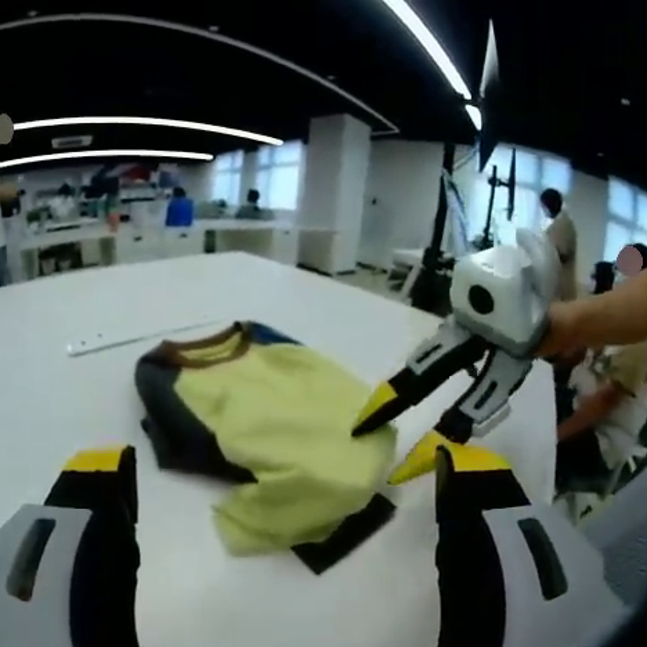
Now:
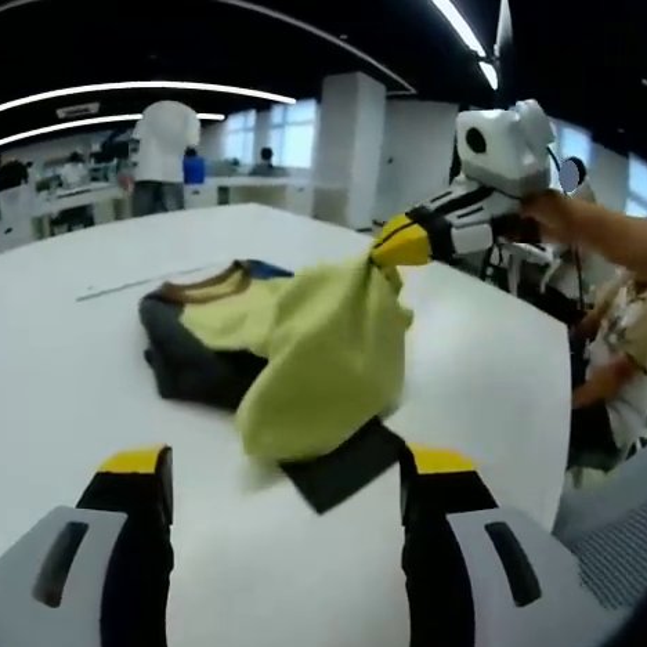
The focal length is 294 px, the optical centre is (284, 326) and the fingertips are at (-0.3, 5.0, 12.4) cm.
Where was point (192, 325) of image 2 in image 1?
[190, 393]
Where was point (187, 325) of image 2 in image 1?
[184, 393]
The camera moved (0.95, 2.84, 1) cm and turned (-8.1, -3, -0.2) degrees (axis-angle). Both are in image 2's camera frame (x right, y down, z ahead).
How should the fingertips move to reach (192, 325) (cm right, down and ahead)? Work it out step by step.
In image 1: (190, 393)
Lens distortion: too large to triangulate
Estimated depth: about 30.8 cm
Right of the camera: about -9.9 cm
Down from the camera: about -0.1 cm
Offset = (right, down, depth) - fingertips = (-9.9, -0.1, 30.8) - (-0.3, 5.0, 12.4) = (-9.6, -5.1, 18.4) cm
Would the fingertips close on that exact spot? no
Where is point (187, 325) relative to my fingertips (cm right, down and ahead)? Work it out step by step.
In image 1: (184, 393)
Lens distortion: too large to triangulate
Estimated depth: about 30.7 cm
Right of the camera: about -10.5 cm
Down from the camera: about -0.1 cm
Offset = (right, down, depth) - fingertips = (-10.5, -0.1, 30.7) - (-0.3, 5.0, 12.4) = (-10.2, -5.1, 18.3) cm
Would the fingertips close on that exact spot? no
